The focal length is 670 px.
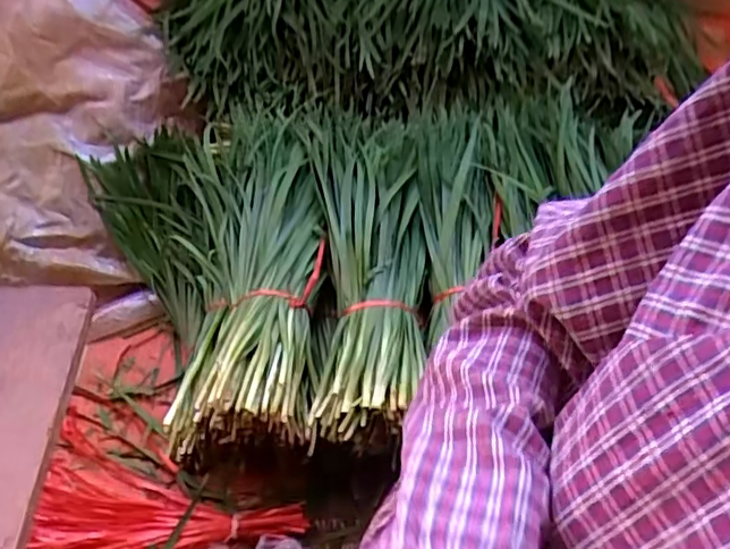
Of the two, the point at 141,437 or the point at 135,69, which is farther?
the point at 135,69

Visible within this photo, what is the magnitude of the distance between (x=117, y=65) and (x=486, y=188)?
2.702 feet

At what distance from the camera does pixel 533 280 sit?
30.4 centimetres

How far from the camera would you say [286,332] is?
706 millimetres

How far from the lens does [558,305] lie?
28.4cm

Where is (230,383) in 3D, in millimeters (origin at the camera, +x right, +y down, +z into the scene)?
(-133, 108, 666)

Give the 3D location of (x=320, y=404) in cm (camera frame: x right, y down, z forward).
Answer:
(-4.5, 12.9, 66.9)

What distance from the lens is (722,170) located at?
253 mm

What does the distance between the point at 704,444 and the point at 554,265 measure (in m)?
0.105

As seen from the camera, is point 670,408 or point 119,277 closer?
point 670,408

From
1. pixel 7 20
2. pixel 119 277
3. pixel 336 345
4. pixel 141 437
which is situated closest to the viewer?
pixel 336 345

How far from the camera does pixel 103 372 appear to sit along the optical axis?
0.949 meters

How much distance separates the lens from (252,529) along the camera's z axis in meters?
0.749

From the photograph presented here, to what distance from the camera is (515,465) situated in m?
0.253

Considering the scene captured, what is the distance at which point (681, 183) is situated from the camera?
0.259 m

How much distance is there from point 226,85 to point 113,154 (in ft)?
0.909

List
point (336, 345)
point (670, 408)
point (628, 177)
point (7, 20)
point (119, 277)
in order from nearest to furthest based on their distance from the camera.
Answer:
point (670, 408)
point (628, 177)
point (336, 345)
point (119, 277)
point (7, 20)

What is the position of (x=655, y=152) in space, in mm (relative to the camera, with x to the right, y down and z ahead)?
(112, -47, 259)

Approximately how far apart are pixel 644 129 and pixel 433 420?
0.837 metres

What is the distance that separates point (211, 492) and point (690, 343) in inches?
27.15

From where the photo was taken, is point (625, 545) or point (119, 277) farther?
point (119, 277)

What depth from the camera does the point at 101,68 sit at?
4.042 ft

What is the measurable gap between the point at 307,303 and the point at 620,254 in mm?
504
